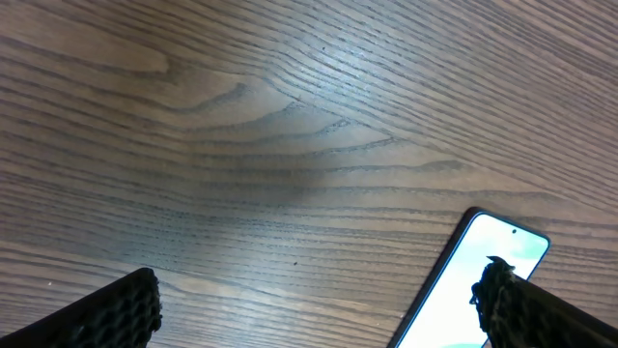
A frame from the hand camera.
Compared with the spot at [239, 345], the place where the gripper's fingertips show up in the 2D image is higher.
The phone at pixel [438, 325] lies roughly 193 millimetres from the fingertips.
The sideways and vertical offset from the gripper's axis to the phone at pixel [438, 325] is 99 millimetres right and 136 millimetres down.
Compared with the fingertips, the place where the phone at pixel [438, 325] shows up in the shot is lower.
